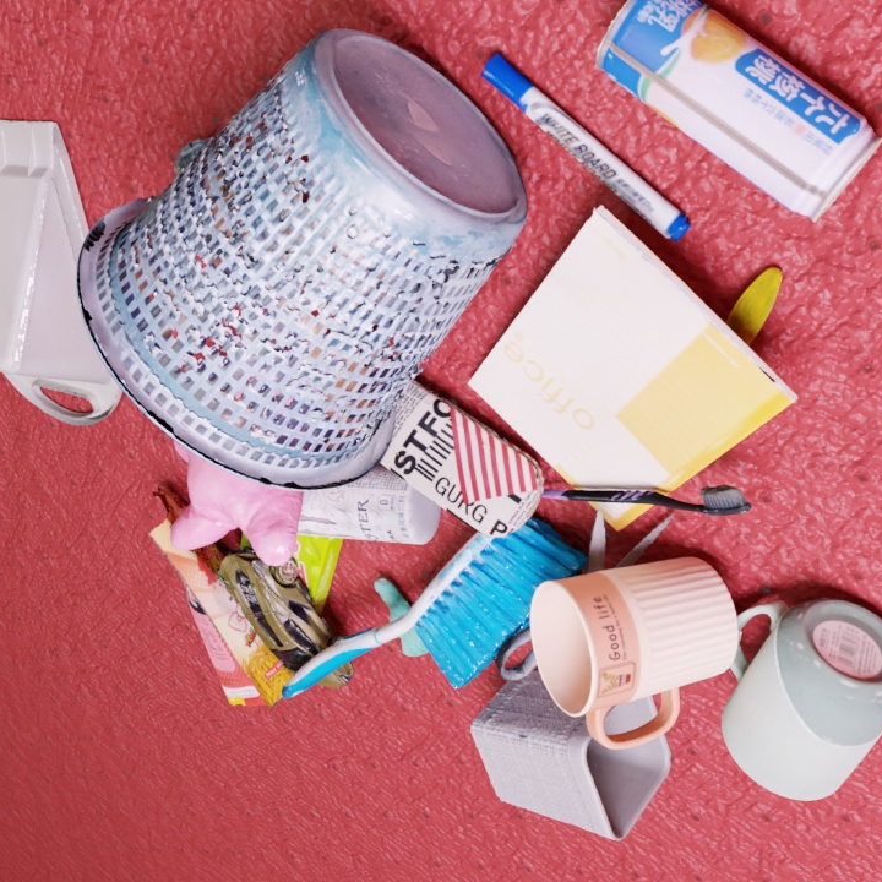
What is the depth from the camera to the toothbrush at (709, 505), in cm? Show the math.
Edges: (545, 498), (746, 498)
Real size across the view: about 12.7 cm
Size in pixels = 746 - 545 = 201 px
Focal length: about 1120 px
Depth = focal length * real size / size in pixels = 1120 * 12.7 / 201 = 70.8 cm
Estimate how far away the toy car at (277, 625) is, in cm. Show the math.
Edges: (243, 546), (335, 687)
Real size across the view: about 14.5 cm
Size in pixels = sqrt((335 - 243)^2 + (687 - 546)^2) = 168 px
Depth = focal length * real size / size in pixels = 1120 * 14.5 / 168 = 96.7 cm
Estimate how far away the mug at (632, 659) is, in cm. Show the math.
Edges: (528, 631), (739, 631)
Real size across the view: about 13.4 cm
Size in pixels = 739 - 528 = 211 px
Depth = focal length * real size / size in pixels = 1120 * 13.4 / 211 = 71.1 cm
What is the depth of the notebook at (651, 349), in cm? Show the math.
Edges: (535, 288), (710, 465)
Real size across the view: about 14.8 cm
Size in pixels = sqrt((710 - 535)^2 + (465 - 288)^2) = 249 px
Depth = focal length * real size / size in pixels = 1120 * 14.8 / 249 = 66.6 cm
